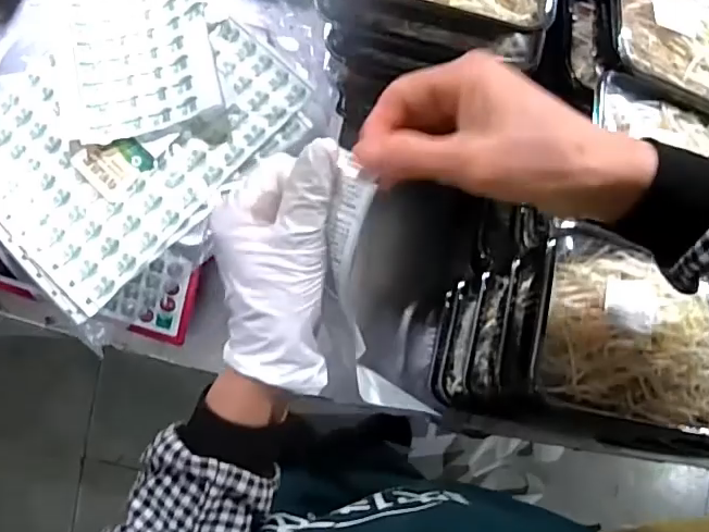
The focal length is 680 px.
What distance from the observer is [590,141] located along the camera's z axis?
0.280 metres

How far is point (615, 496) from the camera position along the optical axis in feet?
5.125

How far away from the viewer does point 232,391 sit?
350 mm

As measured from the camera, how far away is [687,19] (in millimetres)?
462
